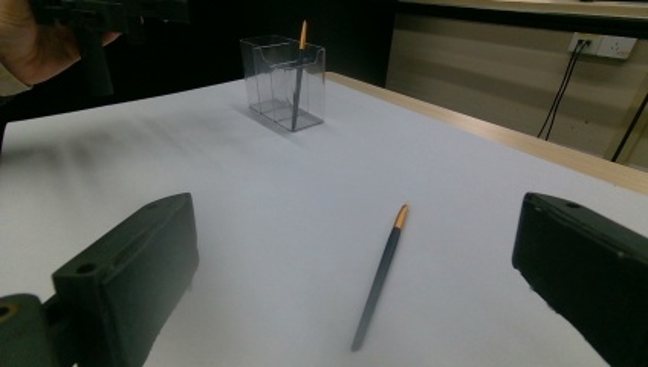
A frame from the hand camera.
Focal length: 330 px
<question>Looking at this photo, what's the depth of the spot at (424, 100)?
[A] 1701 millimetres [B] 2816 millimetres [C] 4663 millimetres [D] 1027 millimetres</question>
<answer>A</answer>
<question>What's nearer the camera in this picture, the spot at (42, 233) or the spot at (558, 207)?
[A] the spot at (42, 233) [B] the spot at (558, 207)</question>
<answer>B</answer>
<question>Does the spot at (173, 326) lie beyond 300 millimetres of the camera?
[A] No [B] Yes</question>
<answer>A</answer>
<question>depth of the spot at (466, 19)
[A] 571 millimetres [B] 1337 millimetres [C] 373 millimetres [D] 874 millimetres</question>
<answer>B</answer>
